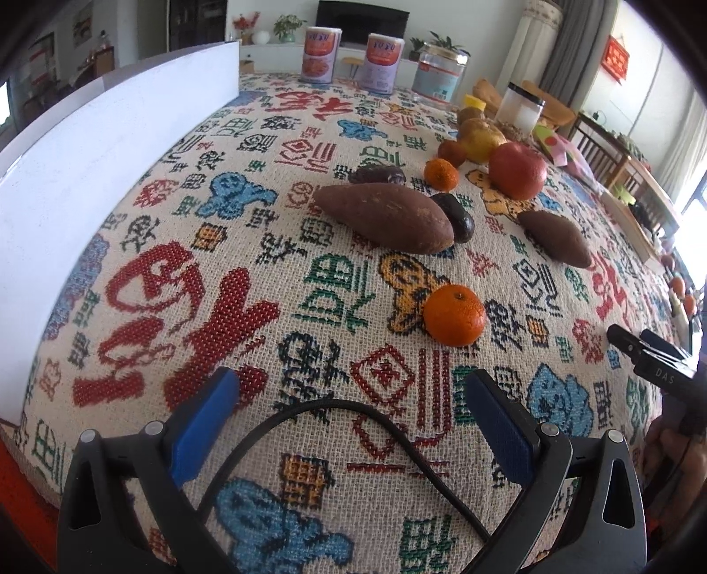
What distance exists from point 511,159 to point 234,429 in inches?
12.57

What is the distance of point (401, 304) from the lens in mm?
152

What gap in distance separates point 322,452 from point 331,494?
2.0 centimetres

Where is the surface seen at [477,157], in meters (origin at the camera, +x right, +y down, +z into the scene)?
(0.153, -0.162, 0.273)

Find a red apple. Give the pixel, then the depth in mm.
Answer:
(517, 170), 222 mm

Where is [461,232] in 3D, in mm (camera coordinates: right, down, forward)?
(75, -40, 168)

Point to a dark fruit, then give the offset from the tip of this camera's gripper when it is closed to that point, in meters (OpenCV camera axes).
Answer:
[454, 211], offset (0.069, -0.088, 0.035)

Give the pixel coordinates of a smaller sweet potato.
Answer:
[555,239]

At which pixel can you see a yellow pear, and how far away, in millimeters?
(480, 136), 252 millimeters

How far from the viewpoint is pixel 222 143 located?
9.03 inches

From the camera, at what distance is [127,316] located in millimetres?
117

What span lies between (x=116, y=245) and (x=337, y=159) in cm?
20.2

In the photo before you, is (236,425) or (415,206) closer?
(236,425)

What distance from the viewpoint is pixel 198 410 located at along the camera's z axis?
7.3cm

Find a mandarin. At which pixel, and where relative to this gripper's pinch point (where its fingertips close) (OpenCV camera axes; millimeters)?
[455,315], offset (52, -24, -5)

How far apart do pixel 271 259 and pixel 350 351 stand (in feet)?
0.23

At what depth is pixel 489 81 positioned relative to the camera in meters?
1.91

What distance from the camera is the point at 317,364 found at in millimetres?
125

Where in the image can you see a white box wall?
(89, 146)

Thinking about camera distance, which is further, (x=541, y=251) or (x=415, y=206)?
(x=541, y=251)

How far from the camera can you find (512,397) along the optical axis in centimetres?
12.7

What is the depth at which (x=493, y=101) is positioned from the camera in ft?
4.85

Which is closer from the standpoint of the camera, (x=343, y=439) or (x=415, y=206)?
(x=343, y=439)
